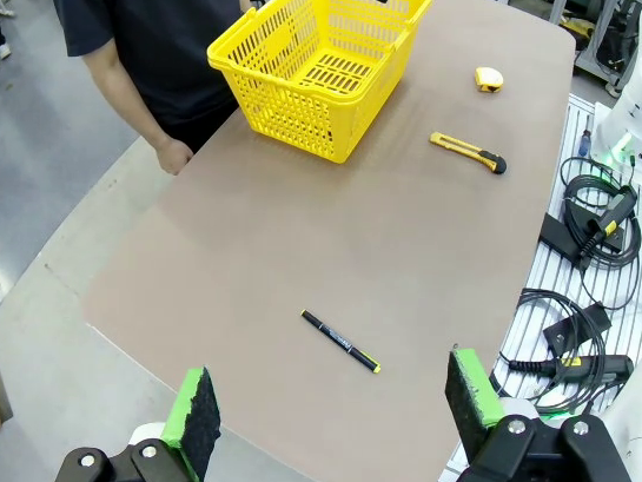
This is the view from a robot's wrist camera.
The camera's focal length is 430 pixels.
### From the surface at [249, 248], how far is the person at [153, 32]? Roughly is fine.
about 47 cm

### Estimate the distance from the camera to the surface at [28, 60]. Roughly is fine.
about 248 cm

### Ranking the person at [153, 32] and the surface at [277, 455] by distance from the camera, which comes out farther?
the person at [153, 32]

### How far does the camera sit from the surface at [249, 248]? Roughly is fine.
about 64 cm

### What is the depth value of the surface at [394, 314]? Roughly is fine.
about 59 cm

